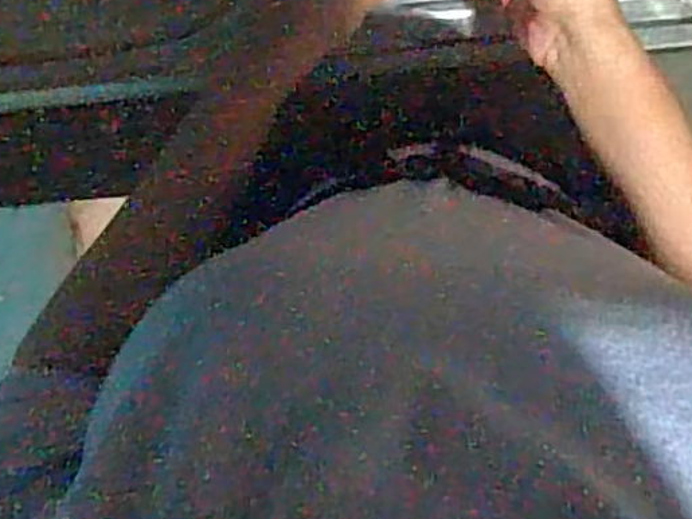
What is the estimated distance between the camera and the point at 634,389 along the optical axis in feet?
0.837

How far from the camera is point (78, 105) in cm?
73.8

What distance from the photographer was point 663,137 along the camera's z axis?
0.416 metres

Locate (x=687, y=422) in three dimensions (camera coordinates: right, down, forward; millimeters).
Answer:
(101, 47, 248)

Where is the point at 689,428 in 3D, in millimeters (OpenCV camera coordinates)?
(101, 48, 248)

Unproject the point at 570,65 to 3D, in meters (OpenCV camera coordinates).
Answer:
(0.121, -0.106, 0.432)

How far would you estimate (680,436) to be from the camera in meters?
0.245

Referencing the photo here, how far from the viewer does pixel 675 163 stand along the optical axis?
416mm

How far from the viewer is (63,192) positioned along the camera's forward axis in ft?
2.317

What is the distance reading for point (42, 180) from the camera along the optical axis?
2.344 ft

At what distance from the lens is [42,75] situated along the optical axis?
0.739 meters

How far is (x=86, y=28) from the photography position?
0.733 meters
